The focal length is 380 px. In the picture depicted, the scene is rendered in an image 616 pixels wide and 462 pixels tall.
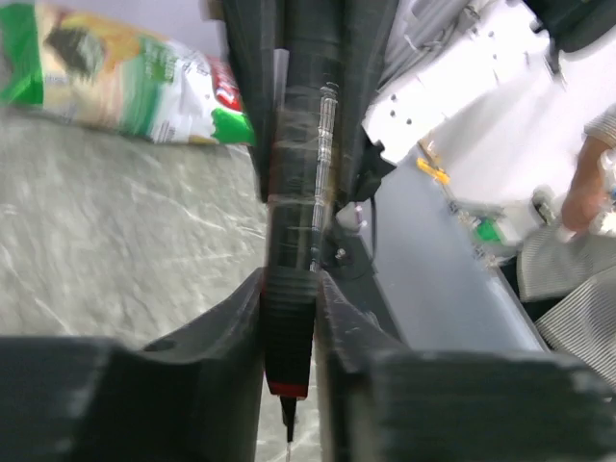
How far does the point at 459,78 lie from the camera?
38.7cm

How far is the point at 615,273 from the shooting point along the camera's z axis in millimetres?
817

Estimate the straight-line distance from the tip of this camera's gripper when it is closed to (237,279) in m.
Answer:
0.28

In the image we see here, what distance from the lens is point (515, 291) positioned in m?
0.94

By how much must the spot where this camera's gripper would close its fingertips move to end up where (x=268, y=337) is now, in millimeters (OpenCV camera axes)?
(-6, 14, -35)

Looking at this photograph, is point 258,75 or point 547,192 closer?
point 258,75

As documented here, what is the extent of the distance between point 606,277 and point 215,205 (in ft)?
2.87

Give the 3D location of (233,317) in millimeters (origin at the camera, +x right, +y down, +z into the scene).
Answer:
(-18, 21, 94)

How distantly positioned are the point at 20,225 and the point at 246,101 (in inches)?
11.73

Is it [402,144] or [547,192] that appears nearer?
[402,144]

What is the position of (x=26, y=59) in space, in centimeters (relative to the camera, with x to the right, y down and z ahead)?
(-24.2, -15.0, 32.1)

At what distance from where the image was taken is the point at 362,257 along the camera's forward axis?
1.845 ft

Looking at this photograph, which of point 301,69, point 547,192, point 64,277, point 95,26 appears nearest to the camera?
point 301,69

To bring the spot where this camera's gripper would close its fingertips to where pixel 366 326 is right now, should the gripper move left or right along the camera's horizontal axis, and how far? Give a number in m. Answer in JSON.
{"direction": "right", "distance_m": 0.020}

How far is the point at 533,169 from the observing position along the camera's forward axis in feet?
4.95

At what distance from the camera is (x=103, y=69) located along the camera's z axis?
34.4 centimetres

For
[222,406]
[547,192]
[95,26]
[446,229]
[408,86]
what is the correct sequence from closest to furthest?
[222,406] < [95,26] < [408,86] < [446,229] < [547,192]

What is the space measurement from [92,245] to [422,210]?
62.7cm

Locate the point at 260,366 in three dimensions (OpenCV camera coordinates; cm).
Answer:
(-1.4, 3.9, 11.2)

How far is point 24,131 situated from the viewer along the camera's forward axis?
0.36m

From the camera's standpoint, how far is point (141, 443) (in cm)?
4.3

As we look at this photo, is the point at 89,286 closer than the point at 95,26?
Yes

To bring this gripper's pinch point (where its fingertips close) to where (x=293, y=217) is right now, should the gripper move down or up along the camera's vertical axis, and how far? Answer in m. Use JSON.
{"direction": "up", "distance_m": 0.023}

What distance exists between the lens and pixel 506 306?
792mm

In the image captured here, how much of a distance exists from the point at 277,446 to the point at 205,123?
1.113ft

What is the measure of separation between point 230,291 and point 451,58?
1.093 feet

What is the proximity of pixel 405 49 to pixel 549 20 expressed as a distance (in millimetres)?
438
